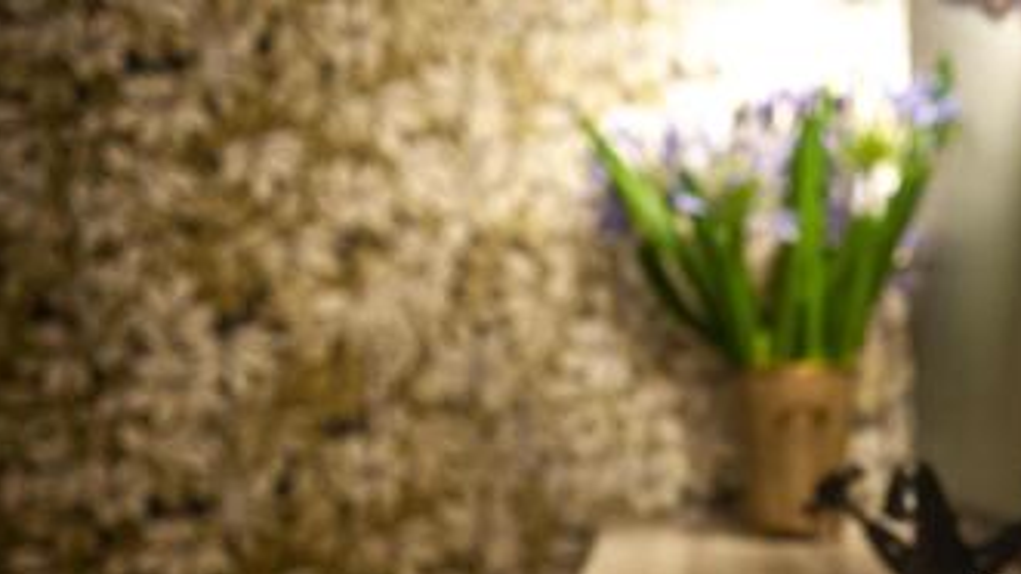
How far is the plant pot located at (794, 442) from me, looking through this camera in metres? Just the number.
1.5

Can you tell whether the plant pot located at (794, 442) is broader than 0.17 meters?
No

